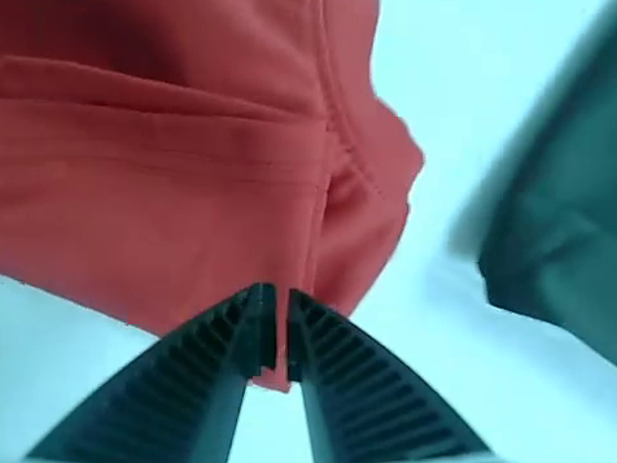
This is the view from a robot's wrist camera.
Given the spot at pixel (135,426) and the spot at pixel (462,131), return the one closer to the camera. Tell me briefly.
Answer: Looks like the spot at pixel (135,426).
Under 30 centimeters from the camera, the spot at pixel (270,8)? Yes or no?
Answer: Yes
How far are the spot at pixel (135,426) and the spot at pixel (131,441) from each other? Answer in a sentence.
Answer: The distance is about 0.3 centimeters.
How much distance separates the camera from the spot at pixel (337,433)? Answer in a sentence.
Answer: I'd say 8.9 centimeters.
